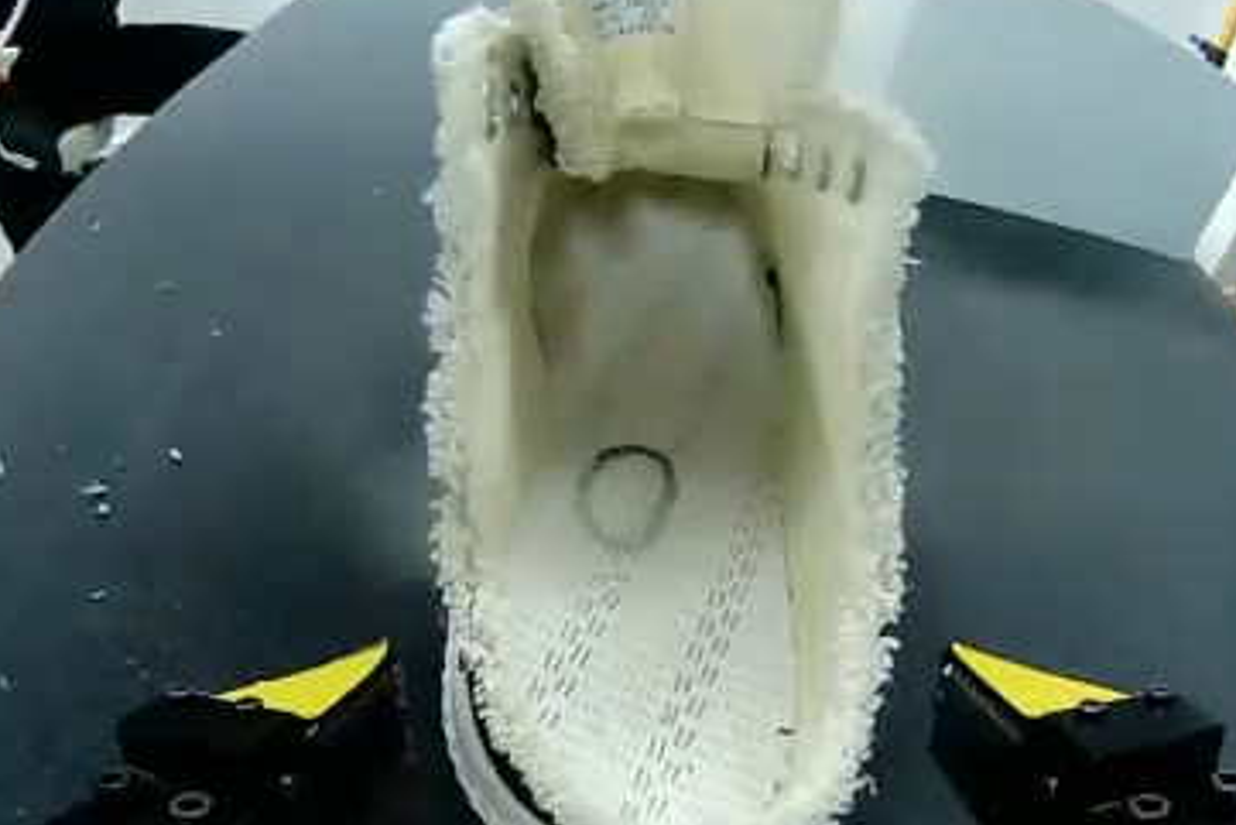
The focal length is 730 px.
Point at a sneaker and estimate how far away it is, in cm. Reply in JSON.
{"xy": [659, 385], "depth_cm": 19.5}
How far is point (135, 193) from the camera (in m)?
0.23
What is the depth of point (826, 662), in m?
0.12
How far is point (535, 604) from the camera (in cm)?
13.9
